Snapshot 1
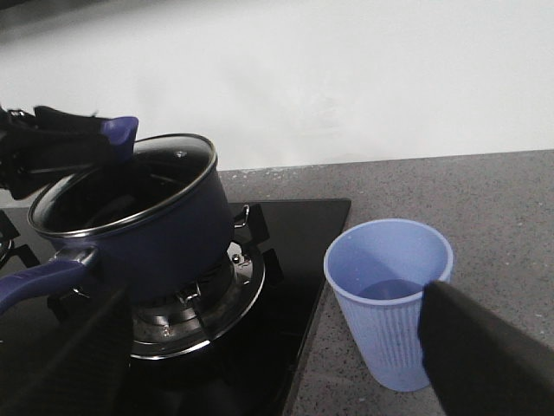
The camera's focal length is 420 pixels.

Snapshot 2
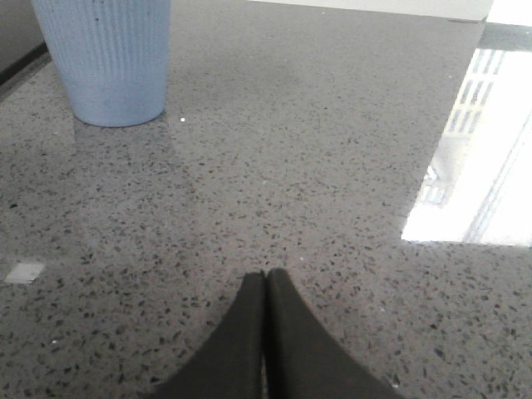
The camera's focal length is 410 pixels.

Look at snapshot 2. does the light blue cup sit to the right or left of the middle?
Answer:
Left
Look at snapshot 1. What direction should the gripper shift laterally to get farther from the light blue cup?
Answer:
Left
